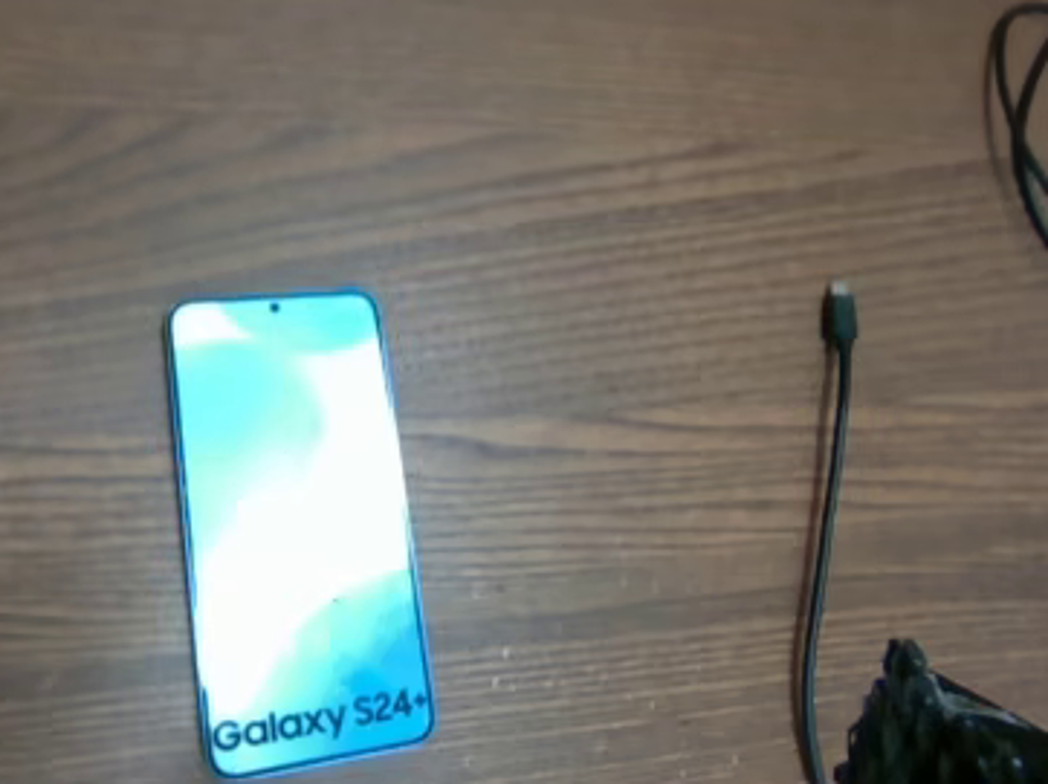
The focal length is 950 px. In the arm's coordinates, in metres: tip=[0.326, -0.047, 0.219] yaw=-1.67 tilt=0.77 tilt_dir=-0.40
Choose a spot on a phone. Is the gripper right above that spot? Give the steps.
Phone: at (311, 643)
Going straight down, the gripper lands at: (224, 658)
Offset right in the image ≈ 0.028 m
Offset up in the image ≈ 0.005 m
Image right, in the arm's axes = (cos(yaw), sin(yaw)) = (cos(-1.67), sin(-1.67)) = (-0.099, -0.995)
Image up, in the arm's axes = (-sin(yaw), cos(yaw)) = (0.995, -0.099)
Move = offset right × image right + offset up × image up = 0.028 × (-0.099, -0.995) + 0.005 × (0.995, -0.099) = (0.002, -0.028) m
New position = tip + move = (0.326, -0.047) + (0.002, -0.028) = (0.328, -0.075) m
Distance to move = √(0.002² + (-0.028)²) = 0.028 m
Lined up (within 0.02 m)? 0.028 ≥ 0.02, so no
